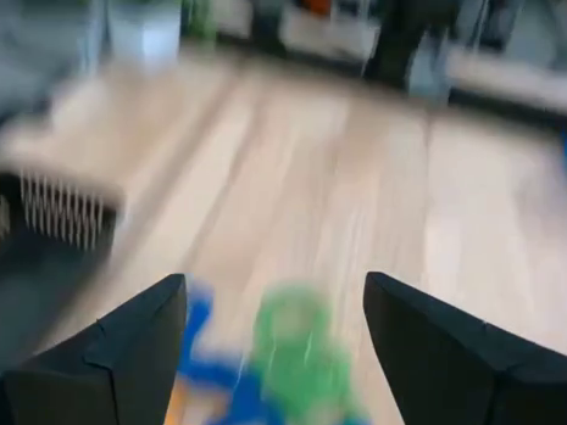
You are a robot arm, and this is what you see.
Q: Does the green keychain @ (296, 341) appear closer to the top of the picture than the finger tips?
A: No.
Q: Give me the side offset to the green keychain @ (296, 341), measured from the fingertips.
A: Right: 3.2 cm.
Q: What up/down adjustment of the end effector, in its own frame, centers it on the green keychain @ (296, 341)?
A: Down: 11.7 cm.
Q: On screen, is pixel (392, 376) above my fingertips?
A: No.
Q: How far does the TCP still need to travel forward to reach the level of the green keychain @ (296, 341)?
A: About 12.8 cm.
